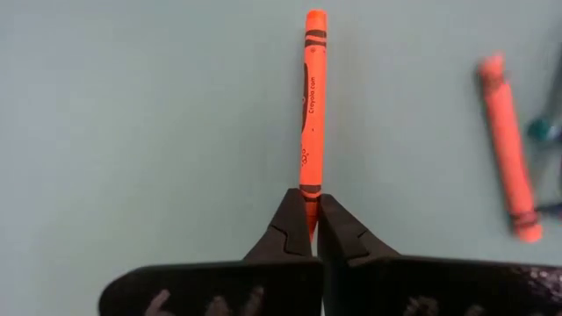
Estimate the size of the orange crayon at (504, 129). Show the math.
Physical size ≈ 8.2 cm
Endpoints: (489, 58), (529, 241)
Apparent size = √((529 - 489)² + (241 - 58)²) = 187 px
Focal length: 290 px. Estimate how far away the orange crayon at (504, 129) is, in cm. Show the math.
Depth = focal length × physical size / apparent size = 290 × 8.2 / 187 = 12.7 cm
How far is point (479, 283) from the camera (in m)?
0.036
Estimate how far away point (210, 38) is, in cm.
13.0
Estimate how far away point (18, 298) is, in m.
0.122
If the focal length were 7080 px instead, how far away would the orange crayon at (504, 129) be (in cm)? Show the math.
Depth = focal length × physical size / apparent size = 7080 × 8.2 / 187 = 310.5 cm
